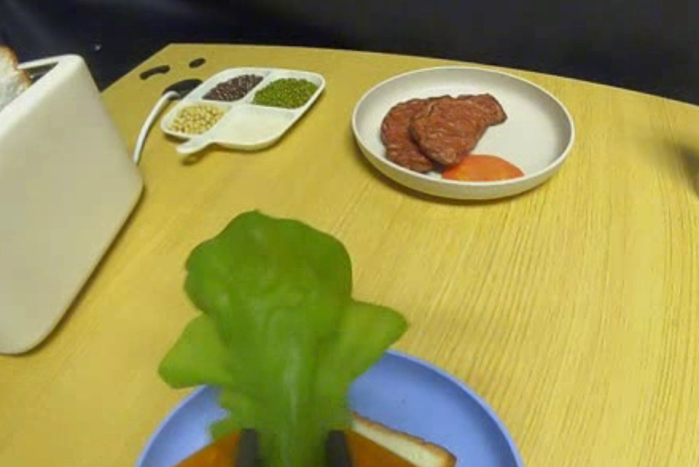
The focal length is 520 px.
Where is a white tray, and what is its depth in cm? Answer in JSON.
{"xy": [249, 126], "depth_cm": 51.6}
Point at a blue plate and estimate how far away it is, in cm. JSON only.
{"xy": [411, 394], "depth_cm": 27.2}
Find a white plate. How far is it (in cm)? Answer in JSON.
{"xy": [531, 139], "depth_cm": 45.2}
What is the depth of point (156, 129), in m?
0.57
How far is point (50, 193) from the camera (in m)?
0.35
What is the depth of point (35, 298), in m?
0.34
